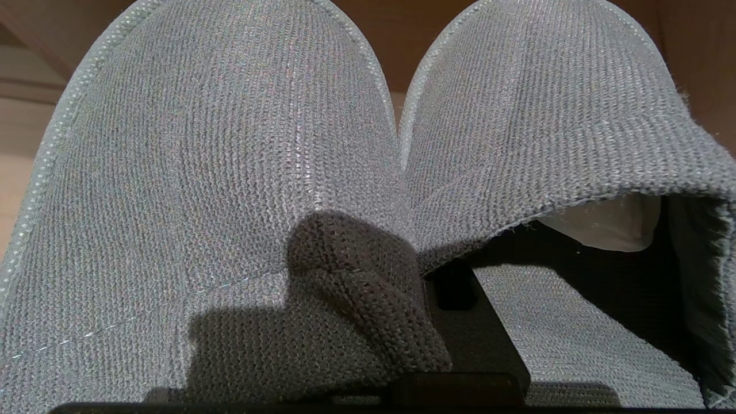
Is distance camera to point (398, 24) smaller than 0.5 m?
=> No.
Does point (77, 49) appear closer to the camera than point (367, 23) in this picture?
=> Yes.
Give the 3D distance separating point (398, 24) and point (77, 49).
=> roughly 0.615 m
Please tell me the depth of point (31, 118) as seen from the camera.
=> Point (31, 118) sits about 0.744 m away.
